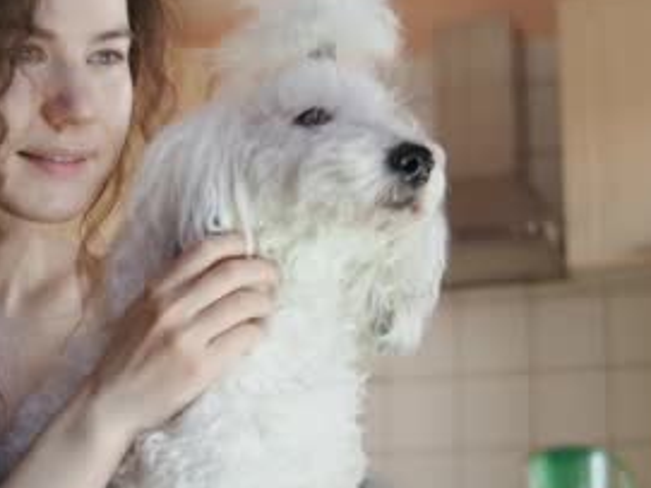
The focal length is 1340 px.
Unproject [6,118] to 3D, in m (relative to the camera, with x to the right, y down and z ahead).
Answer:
(-0.25, -0.10, 1.06)

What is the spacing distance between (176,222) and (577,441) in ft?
9.42

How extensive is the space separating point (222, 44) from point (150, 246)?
212 millimetres

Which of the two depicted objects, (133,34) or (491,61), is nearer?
(133,34)

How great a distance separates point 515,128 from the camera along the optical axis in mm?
3859

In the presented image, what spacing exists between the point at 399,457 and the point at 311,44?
9.51 ft

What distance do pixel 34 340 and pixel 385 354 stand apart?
1.04 feet

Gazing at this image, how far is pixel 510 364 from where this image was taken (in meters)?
3.84

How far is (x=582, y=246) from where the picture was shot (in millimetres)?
3503

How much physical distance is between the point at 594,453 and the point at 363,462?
2.40 meters

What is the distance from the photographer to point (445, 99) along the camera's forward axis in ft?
12.9

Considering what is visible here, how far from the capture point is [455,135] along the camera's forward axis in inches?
154

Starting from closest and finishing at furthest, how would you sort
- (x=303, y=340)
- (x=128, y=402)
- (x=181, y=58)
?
(x=128, y=402)
(x=303, y=340)
(x=181, y=58)

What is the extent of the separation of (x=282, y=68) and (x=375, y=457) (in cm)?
294

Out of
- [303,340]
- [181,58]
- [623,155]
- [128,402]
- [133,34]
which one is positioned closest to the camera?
[128,402]

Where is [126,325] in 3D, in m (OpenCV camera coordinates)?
(-0.13, 0.05, 0.87)

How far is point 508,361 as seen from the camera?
3.84 meters

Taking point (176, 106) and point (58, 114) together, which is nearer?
point (58, 114)

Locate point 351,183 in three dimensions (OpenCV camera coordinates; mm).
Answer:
(19, -44, 1002)

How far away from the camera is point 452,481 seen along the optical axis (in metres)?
3.80

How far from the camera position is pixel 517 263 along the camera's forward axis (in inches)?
145

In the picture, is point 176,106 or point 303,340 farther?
point 176,106

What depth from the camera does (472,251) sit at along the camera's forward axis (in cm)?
359
